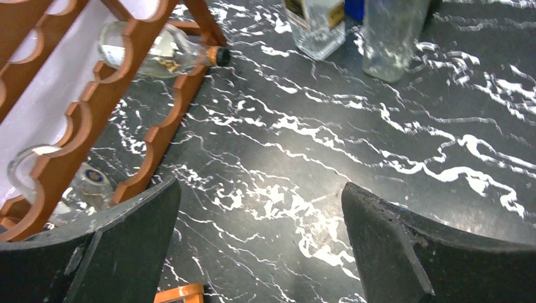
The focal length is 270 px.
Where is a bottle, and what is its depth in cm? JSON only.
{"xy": [315, 16], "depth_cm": 34.8}
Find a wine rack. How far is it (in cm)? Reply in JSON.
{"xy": [23, 15], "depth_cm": 23.6}
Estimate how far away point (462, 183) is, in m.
0.296
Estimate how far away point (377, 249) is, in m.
0.102
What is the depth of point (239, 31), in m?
0.492
